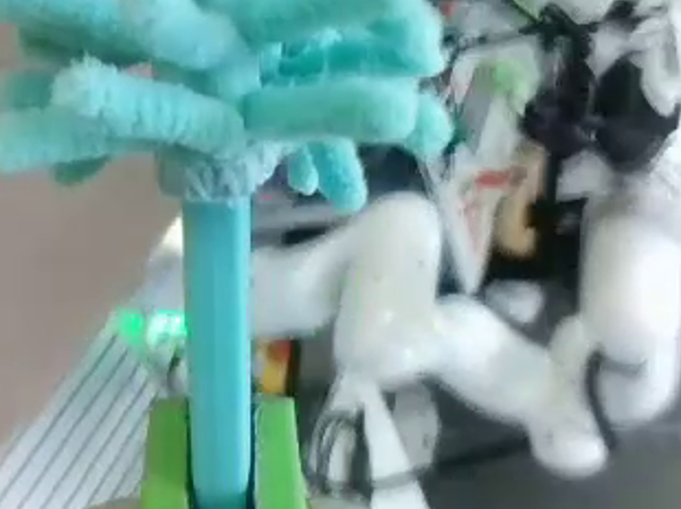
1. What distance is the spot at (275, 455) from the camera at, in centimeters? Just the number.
13.2
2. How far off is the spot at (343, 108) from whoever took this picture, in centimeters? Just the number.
10.4
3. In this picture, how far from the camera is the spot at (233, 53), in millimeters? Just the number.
102
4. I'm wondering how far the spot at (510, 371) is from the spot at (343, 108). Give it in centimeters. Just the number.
98.4
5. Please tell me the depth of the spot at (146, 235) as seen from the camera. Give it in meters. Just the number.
0.888
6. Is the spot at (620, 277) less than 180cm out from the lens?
yes
